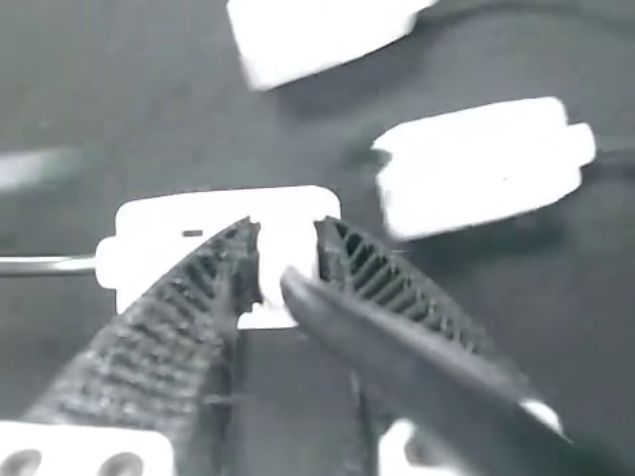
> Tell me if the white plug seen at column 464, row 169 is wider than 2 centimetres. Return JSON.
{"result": true}
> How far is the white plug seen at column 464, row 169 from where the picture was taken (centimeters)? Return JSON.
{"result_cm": 16.3}
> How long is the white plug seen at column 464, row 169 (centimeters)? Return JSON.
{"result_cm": 6.1}
